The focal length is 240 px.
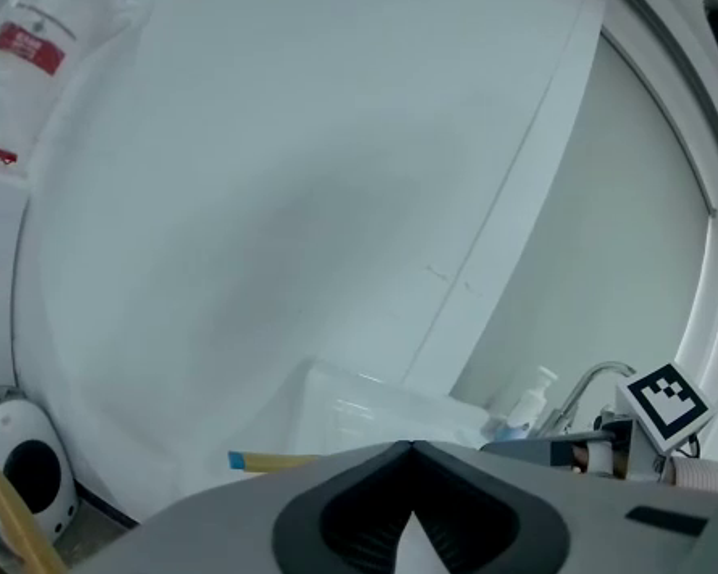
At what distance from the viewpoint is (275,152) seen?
0.368 meters

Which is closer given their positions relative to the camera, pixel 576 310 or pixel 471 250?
pixel 471 250

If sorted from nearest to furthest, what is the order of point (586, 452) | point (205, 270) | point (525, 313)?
point (586, 452), point (205, 270), point (525, 313)

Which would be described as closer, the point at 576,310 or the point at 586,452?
the point at 586,452

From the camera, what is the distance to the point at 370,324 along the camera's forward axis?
385mm

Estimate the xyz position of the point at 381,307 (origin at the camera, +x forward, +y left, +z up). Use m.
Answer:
(0.384, -0.035, -0.032)

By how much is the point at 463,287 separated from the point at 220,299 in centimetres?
39.5

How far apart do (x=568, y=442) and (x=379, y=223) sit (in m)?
0.360

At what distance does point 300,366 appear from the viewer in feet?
1.254

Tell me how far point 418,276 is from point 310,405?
0.824ft

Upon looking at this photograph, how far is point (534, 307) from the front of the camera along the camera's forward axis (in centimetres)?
55.1

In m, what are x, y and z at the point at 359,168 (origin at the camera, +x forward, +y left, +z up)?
(0.373, 0.004, 0.185)

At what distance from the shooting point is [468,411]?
1.263 feet

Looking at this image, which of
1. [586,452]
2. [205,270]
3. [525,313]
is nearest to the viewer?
[586,452]

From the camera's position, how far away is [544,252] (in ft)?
1.791

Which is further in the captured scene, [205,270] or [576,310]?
[576,310]

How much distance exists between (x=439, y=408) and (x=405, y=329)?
6.21 inches

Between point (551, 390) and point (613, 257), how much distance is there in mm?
519

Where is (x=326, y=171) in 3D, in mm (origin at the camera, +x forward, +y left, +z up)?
(372, 53, 177)

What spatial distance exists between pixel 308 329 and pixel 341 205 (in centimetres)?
19.7

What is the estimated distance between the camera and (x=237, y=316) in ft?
1.236

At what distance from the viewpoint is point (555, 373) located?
1.853ft

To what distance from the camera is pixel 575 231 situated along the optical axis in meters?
0.546
